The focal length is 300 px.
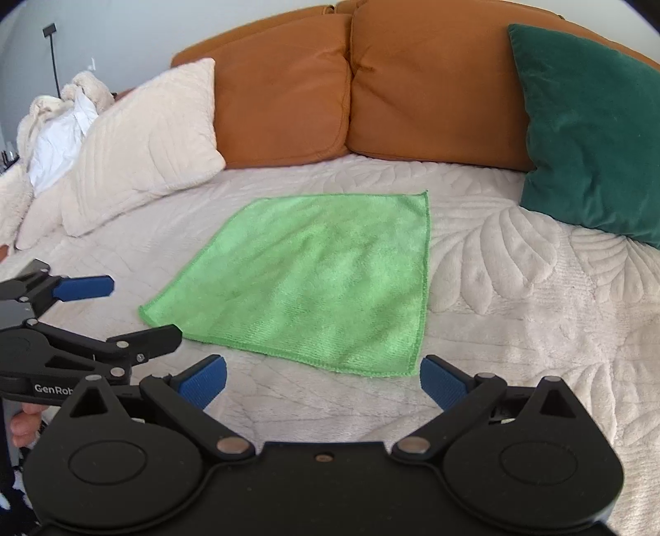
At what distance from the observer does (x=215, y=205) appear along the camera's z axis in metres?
0.444

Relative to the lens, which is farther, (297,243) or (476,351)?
(297,243)

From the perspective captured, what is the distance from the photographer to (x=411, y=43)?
0.425 metres

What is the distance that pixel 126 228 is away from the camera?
0.460 metres

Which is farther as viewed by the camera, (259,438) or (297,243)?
(297,243)

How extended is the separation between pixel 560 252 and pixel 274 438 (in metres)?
0.308

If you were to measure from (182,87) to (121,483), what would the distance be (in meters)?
0.704

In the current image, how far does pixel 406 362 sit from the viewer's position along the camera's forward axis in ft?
0.634

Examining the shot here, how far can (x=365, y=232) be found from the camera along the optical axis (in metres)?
0.310

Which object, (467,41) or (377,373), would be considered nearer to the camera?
(377,373)

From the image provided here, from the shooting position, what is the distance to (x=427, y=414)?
0.160 m

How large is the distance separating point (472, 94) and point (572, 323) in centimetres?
41.9

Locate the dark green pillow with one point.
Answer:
(594, 136)

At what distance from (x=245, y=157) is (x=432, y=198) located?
37.7cm

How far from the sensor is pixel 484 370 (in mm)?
170

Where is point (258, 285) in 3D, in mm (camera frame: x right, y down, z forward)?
(-60, 1, 277)

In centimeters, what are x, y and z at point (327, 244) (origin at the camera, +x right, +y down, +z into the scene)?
(0.3, -4.1, 30.7)

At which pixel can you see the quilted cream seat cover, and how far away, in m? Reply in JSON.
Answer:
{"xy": [516, 313], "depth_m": 0.199}

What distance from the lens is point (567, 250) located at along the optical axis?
0.818ft
